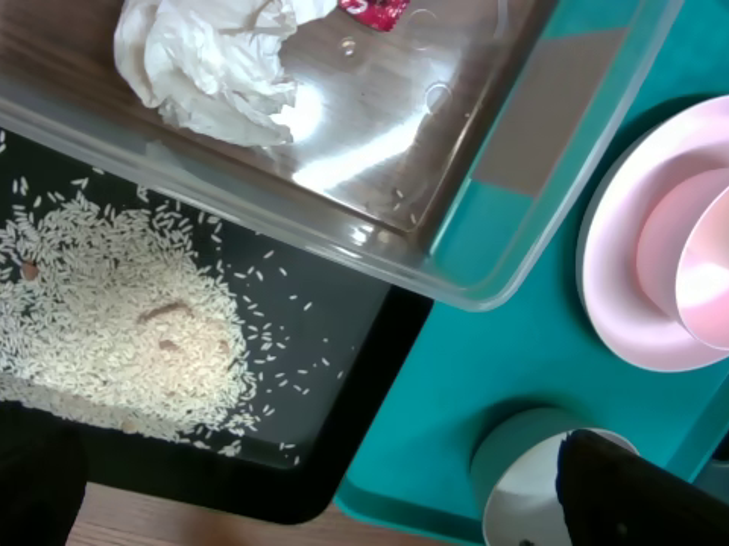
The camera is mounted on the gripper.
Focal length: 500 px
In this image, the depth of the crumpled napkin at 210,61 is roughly twenty centimetres.
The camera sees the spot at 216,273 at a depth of twenty-eight centimetres.
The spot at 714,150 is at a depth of thirty-three centimetres.
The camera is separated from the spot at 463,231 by twenty-seven centimetres.
